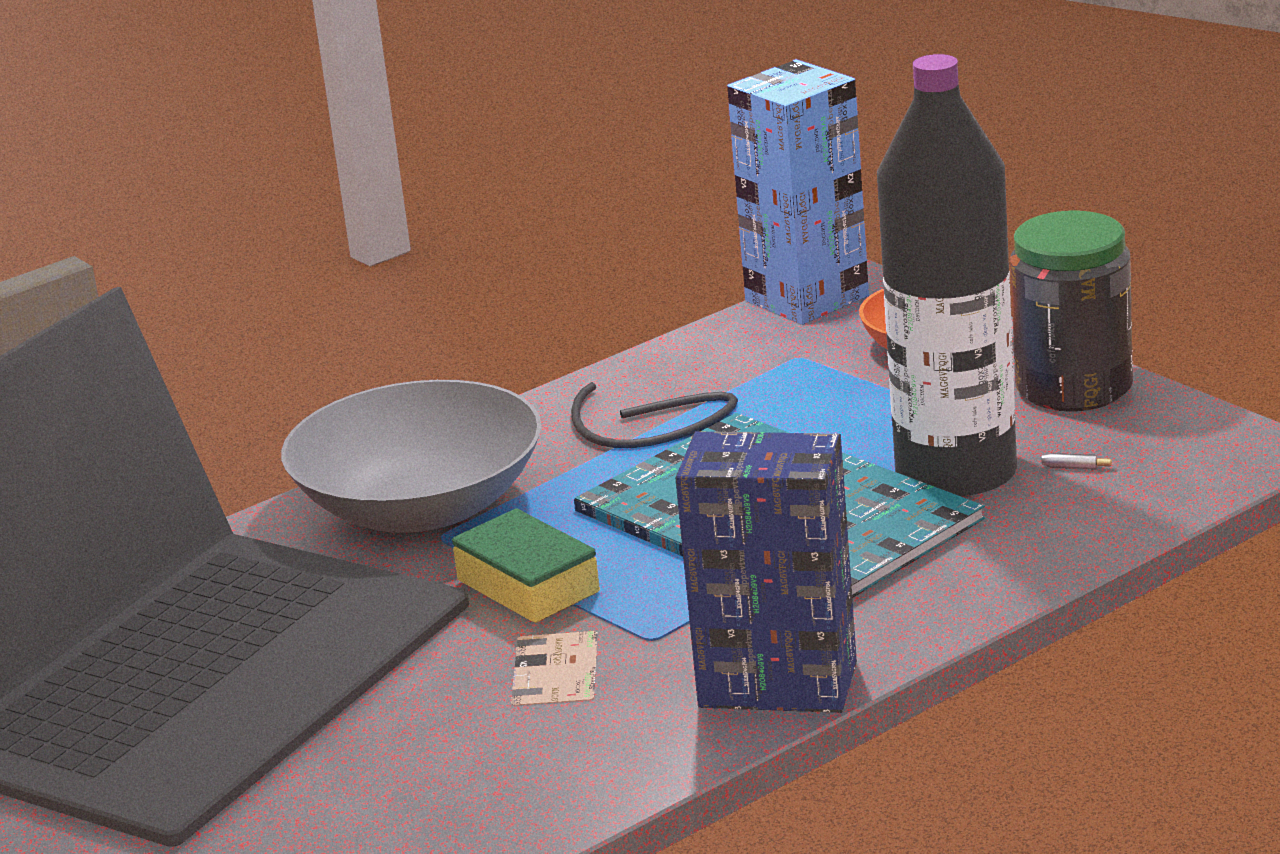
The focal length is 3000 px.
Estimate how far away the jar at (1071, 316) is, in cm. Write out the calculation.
Physical span: about 14.8 cm
Endpoints: (1069, 211), (1073, 410)
Apparent span = sqrt((1073 - 1069)^2 + (410 - 211)^2) = 199 px
Depth = focal length * physical span / apparent span = 3000 * 14.8 / 199 = 223.1 cm
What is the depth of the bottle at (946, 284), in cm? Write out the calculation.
Physical span: about 31.6 cm
Endpoints: (934, 55), (957, 494)
Apparent span = sqrt((957 - 934)^2 + (494 - 55)^2) = 440 px
Depth = focal length * physical span / apparent span = 3000 * 31.6 / 440 = 215.5 cm
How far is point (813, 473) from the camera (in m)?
1.830
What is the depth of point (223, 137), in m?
5.097
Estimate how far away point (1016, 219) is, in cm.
447.5
